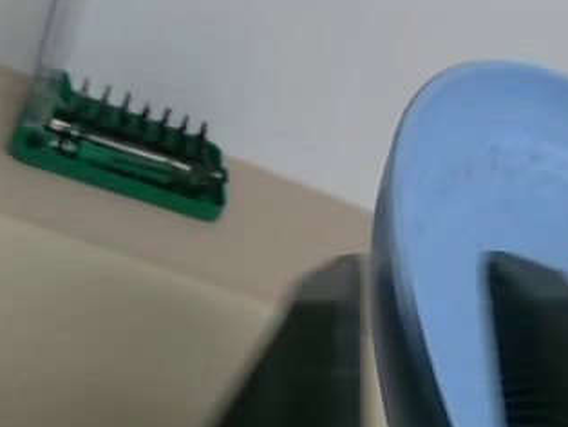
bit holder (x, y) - column 118, row 140
